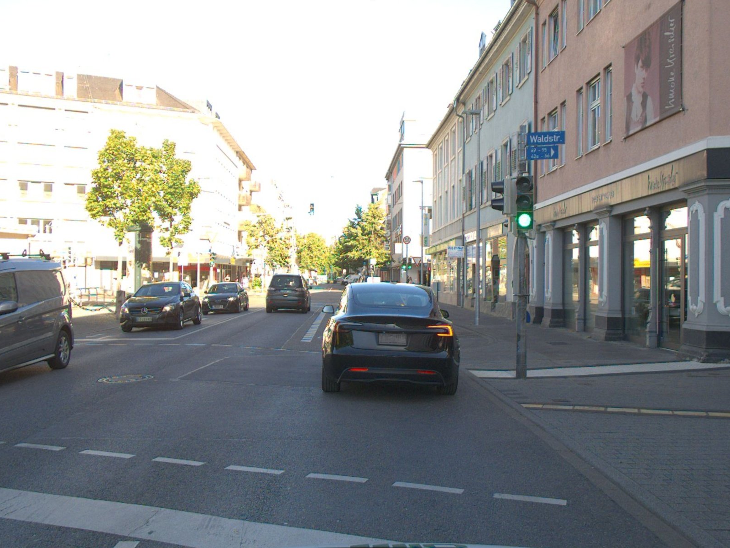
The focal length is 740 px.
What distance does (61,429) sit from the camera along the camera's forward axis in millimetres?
7636

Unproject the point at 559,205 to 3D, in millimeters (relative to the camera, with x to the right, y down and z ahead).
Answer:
(6037, -2037, 22872)

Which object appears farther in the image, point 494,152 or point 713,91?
point 494,152

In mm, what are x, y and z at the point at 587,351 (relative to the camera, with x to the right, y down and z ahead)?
(4761, 1575, 15699)

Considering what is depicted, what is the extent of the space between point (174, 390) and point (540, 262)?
691 inches

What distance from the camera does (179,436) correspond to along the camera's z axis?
23.9ft

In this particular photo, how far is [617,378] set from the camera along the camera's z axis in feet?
38.0

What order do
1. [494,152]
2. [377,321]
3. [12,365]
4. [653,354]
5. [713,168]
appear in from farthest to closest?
[494,152] → [653,354] → [713,168] → [12,365] → [377,321]

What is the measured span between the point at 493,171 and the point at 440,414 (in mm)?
25423

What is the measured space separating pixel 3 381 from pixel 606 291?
46.1ft

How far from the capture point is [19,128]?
6485cm

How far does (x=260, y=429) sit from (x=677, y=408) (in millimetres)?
4986

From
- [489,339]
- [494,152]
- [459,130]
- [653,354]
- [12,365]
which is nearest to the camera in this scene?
[12,365]

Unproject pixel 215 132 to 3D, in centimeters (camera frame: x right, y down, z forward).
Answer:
(-1523, -1380, 7525)

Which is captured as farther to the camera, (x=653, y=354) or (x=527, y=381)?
(x=653, y=354)

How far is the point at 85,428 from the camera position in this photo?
7625mm

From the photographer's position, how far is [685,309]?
49.8 feet

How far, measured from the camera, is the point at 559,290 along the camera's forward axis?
2353 centimetres

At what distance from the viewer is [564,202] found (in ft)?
73.0

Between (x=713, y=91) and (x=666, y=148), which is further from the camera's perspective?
(x=666, y=148)

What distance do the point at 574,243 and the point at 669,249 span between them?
4.02 meters

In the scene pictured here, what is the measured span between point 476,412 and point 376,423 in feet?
4.82

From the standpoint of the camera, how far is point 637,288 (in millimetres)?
18598
